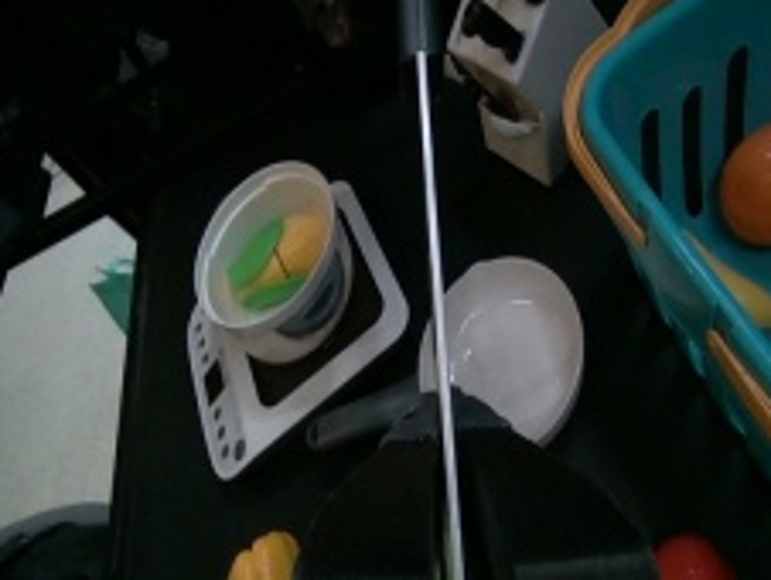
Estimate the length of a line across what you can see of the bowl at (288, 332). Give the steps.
Actual size: about 12.1 cm
Edge pixels: (195, 292), (347, 241)
Size in the image = sqrt((347 - 195)^2 + (292 - 241)^2) = 160 px
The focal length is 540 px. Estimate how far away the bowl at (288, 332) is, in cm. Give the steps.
Depth = focal length * actual size / size in the image = 540 * 12.1 / 160 = 40.8 cm
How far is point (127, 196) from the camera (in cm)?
65.9
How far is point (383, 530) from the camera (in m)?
0.083
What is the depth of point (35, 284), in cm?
194.6
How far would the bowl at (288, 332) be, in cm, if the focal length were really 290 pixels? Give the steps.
Depth = focal length * actual size / size in the image = 290 * 12.1 / 160 = 21.9 cm
